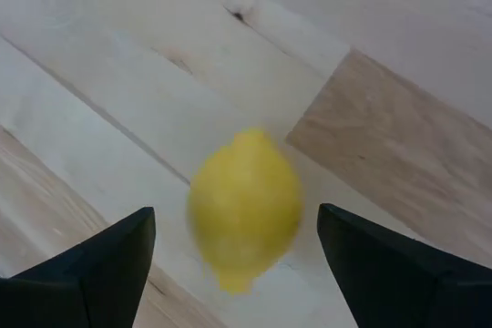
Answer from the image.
Input: Is the width of the small yellow toy lemon seen at (246, 209) above 2 centimetres?
Output: yes
Input: How far away from the viewer does the small yellow toy lemon seen at (246, 209) sit? Give it in cm. Leave out the unit.
Output: 11
